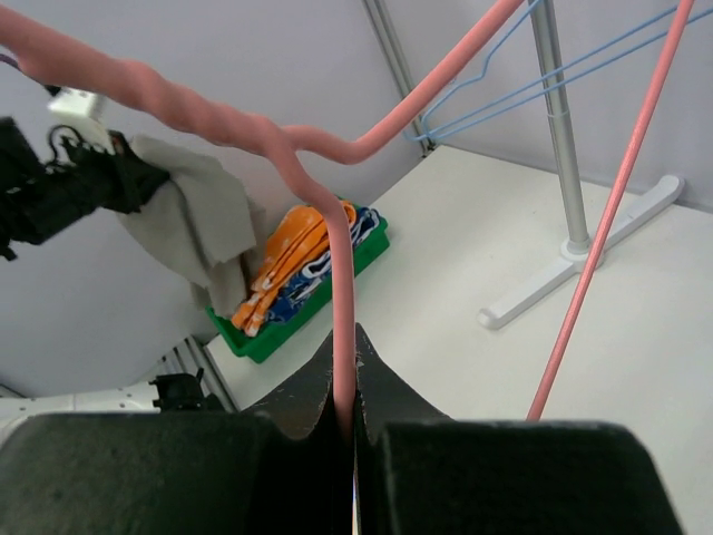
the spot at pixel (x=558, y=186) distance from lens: 773 mm
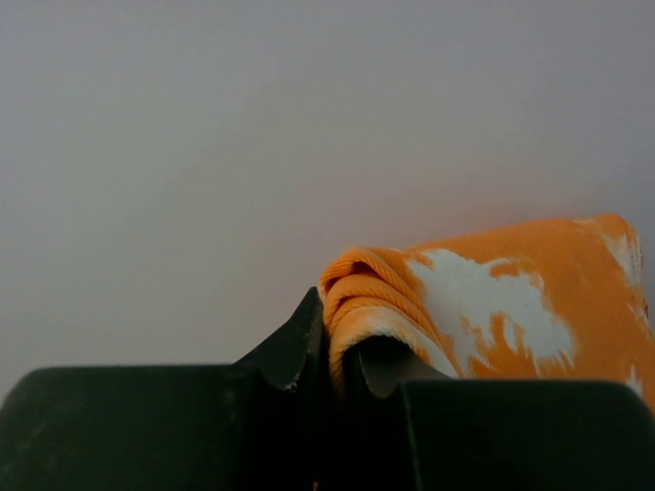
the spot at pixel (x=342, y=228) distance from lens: 221 mm
